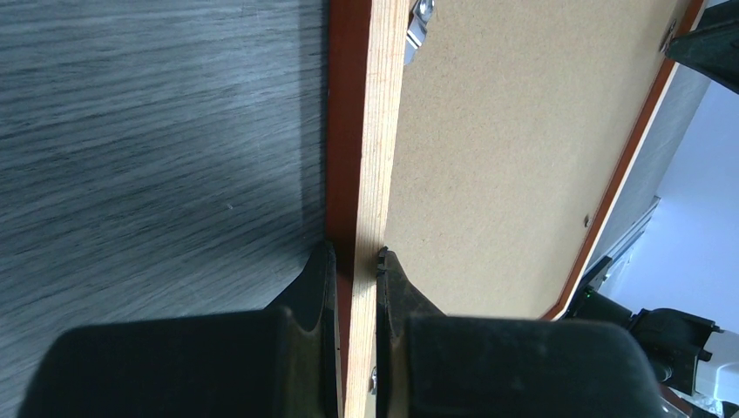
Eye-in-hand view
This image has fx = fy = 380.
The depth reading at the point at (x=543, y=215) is 282mm.
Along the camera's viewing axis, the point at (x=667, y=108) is 437mm out.
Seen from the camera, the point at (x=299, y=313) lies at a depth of 81mm.
